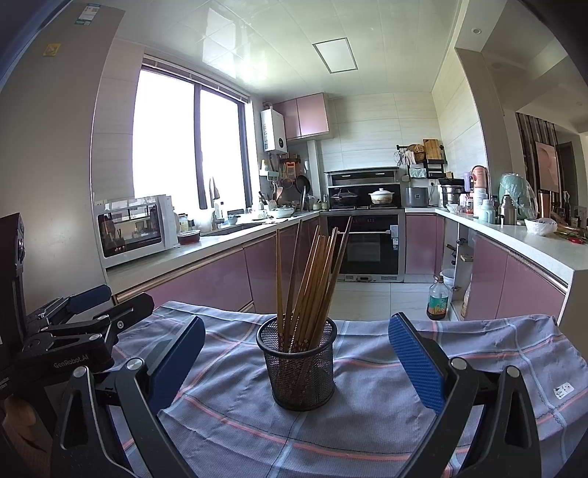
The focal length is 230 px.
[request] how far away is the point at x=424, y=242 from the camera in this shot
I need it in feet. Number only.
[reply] 6.8
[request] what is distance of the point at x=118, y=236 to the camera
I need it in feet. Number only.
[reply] 2.3
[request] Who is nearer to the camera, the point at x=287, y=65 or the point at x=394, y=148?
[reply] point at x=287, y=65
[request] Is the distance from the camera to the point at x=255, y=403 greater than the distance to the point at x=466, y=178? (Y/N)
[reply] N
